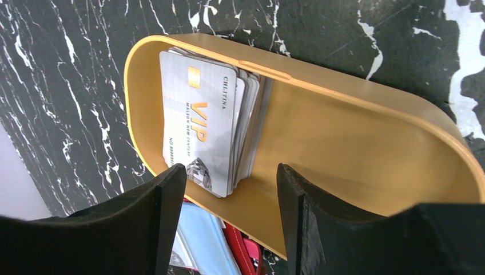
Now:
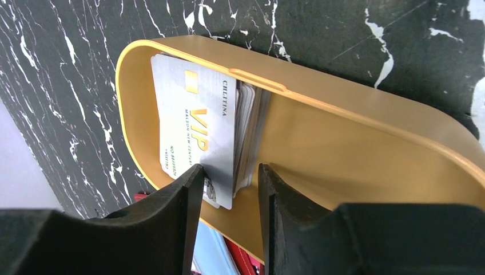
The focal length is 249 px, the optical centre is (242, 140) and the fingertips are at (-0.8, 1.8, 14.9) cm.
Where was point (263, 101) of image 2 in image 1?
[265, 94]
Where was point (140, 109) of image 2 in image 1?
[145, 104]
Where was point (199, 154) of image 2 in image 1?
[197, 145]
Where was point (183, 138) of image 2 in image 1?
[183, 130]
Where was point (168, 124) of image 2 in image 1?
[171, 117]
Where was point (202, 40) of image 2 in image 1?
[207, 38]
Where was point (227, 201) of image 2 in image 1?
[223, 189]
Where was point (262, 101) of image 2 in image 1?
[263, 94]
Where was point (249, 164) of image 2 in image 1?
[249, 156]
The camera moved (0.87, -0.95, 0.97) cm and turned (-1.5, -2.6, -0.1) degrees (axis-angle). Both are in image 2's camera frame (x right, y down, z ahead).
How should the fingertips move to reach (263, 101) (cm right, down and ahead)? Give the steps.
Match in image 1: (265, 94)
Lens distortion: small
Without the rotation = (265, 94) rotated by (1.5, 2.6, 0.1) degrees = (277, 87)
Shift in x = 277 - 263 = 14 px
Pixels from centre = 277 - 242 = 35 px
Depth = (focal length * move right - pixels from centre * move ahead) / shift = (249 * 0.87 - 35 * 0.97) / 14 = (216.63 - 33.95) / 14 = 182.68 / 14 = 13.0 cm
Right of the camera = (x - centre x) * depth / focal length = (263 - 242) * 13.0 / 249 = 1.1 cm
Down from the camera = (y - centre y) * depth / focal length = (101 - 140) * 13.0 / 249 = -2.0 cm
From the fingertips = (right, down, depth) - fingertips = (1.1, -2.0, 13.0) - (-0.8, 1.8, 14.9) = (1.9, -3.8, -1.9) cm
If I closed now, would that point be between the fingertips? no
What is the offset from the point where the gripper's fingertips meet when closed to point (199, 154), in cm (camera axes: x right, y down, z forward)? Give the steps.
Match in image 1: (197, 145)
Lens distortion: small
Without the rotation = (197, 145) rotated by (1.5, 2.6, 0.1) degrees = (209, 138)
Shift in y = 138 - 154 = -16 px
Pixels from centre = 138 - 140 = -2 px
Depth = (focal length * move down - pixels from centre * move ahead) / shift = (249 * (-0.95) - (-2) * 0.97) / (-16) = (-236.55 - (-1.94)) / (-16) = -234.61 / (-16) = 14.7 cm
Right of the camera = (x - centre x) * depth / focal length = (199 - 242) * 14.7 / 249 = -2.5 cm
Down from the camera = (y - centre y) * depth / focal length = (154 - 140) * 14.7 / 249 = 0.8 cm
From the fingertips = (right, down, depth) - fingertips = (-2.5, 0.8, 14.7) - (-0.8, 1.8, 14.9) = (-1.7, -1.0, -0.2) cm
If I closed now, would that point be between the fingertips? maybe
